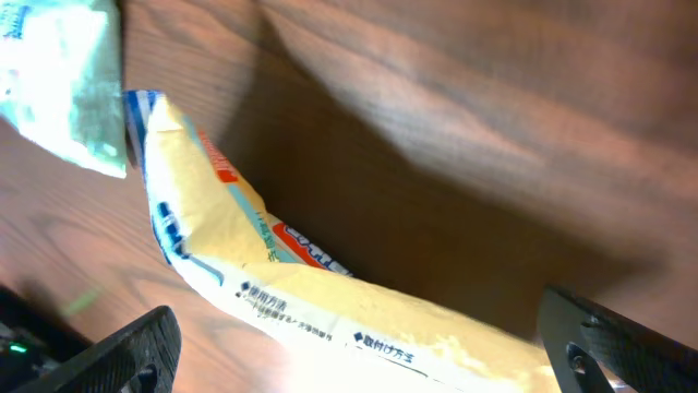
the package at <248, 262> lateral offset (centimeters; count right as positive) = -3.8
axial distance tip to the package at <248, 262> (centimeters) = 4.0
